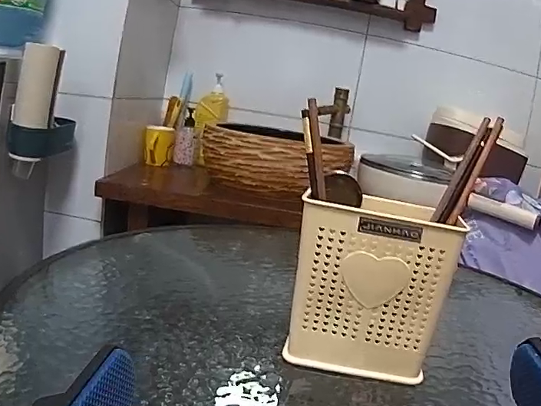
Input: How wide is the cream perforated utensil holder at pixel 372,292, so I know how far to open the claw (centimetres)? Number only.
Output: 13.0
